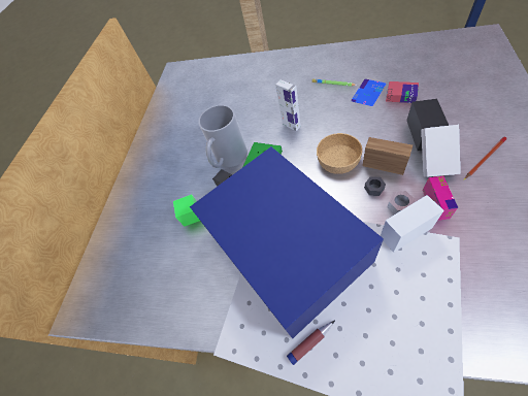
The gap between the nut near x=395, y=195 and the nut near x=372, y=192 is 2 cm.
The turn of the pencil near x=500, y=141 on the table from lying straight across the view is 40°.
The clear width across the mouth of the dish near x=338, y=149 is 9 cm.
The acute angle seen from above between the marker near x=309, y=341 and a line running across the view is 37°.
